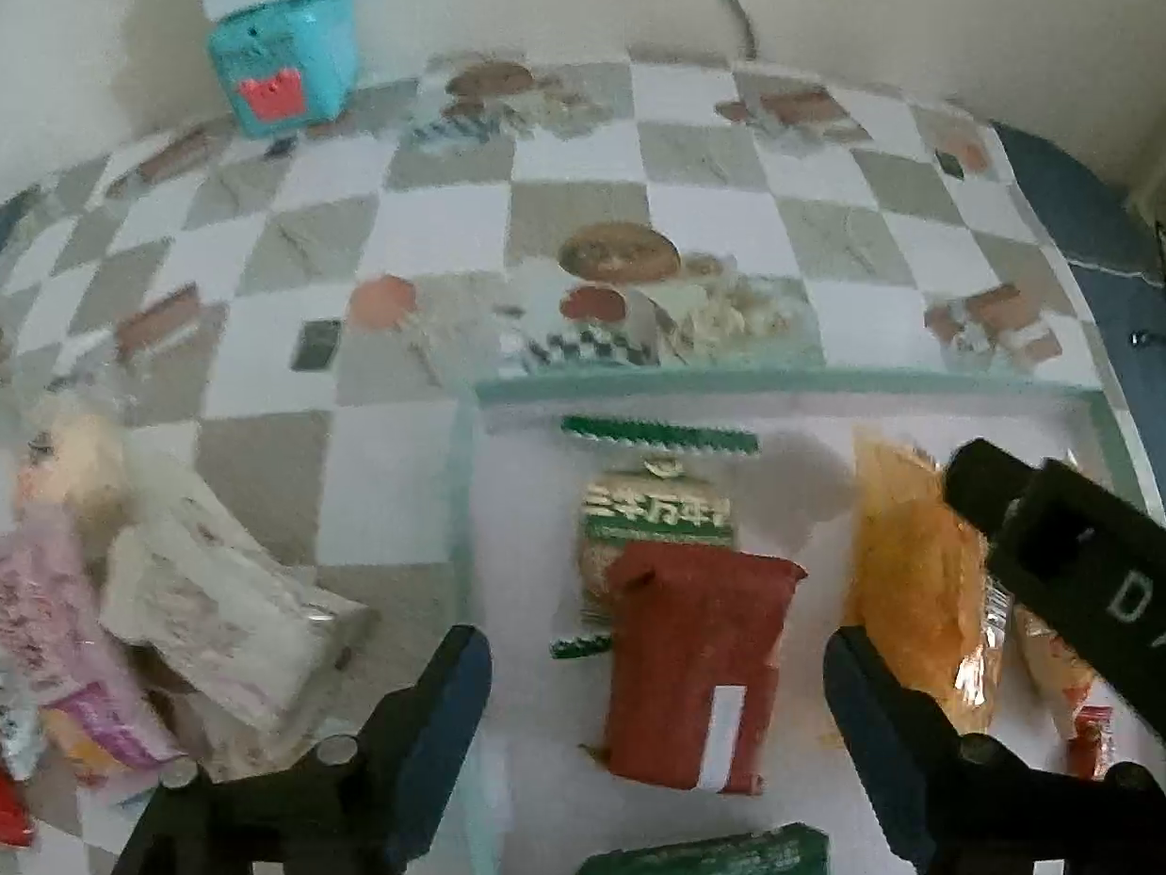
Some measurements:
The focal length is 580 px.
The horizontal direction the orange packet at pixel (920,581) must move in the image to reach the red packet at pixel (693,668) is left.
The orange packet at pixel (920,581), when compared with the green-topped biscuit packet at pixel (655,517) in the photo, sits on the right.
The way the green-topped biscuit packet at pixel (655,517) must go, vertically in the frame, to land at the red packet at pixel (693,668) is down.
